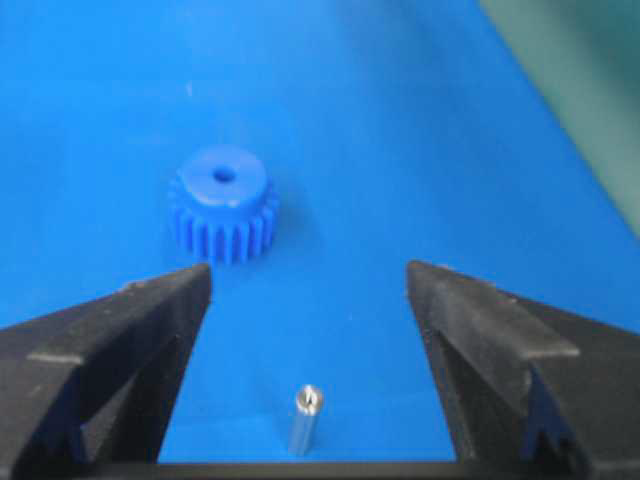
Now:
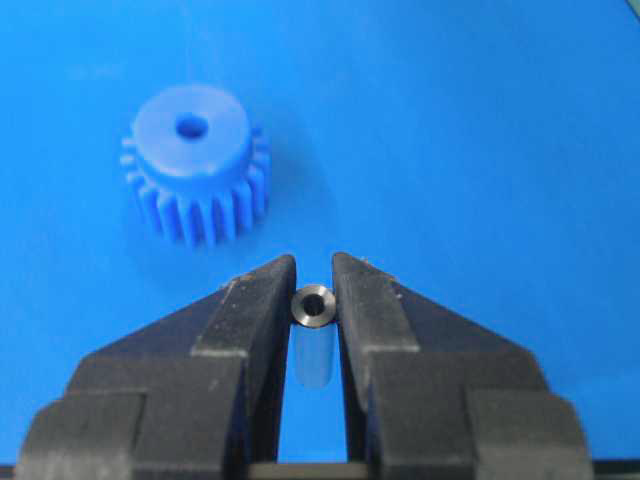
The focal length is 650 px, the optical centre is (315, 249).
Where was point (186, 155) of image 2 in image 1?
[218, 192]
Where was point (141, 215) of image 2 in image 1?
[177, 239]
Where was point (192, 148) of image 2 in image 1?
[223, 188]
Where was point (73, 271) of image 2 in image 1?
[121, 274]
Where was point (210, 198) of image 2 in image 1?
[233, 225]
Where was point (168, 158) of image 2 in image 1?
[205, 192]
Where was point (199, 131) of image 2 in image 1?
[229, 178]
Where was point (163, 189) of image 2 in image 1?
[198, 216]
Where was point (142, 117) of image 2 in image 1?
[188, 164]
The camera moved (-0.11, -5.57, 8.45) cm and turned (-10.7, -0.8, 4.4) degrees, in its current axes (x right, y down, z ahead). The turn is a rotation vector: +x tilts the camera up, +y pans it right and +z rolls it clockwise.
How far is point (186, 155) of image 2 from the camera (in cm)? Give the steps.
Same point in image 1: (218, 192)
Lens distortion: small
With the camera's turn undone = (218, 192) rotated by (10.7, 0.8, -4.4) degrees = (215, 74)
Disparity in y = 74 - 155 = -81 px
Pixels from centre = 74 - 249 = -175 px
Depth = (focal length × move down - pixels from centre × move ahead) / disparity = (650 × (-5.57) - (-175) × 8.45) / (-81) = (-3620.5 - (-1478.75)) / (-81) = -2141.75 / (-81) = 26.4 cm
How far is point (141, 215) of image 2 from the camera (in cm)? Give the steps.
Same point in image 1: (177, 239)
Lens distortion: small
With the camera's turn undone = (177, 239) rotated by (10.7, 0.8, -4.4) degrees = (179, 127)
Disparity in y = 127 - 215 = -88 px
Pixels from centre = 127 - 249 = -122 px
Depth = (focal length × move down - pixels from centre × move ahead) / disparity = (650 × (-5.57) - (-122) × 8.45) / (-88) = (-3620.5 - (-1030.9)) / (-88) = -2589.6 / (-88) = 29.4 cm
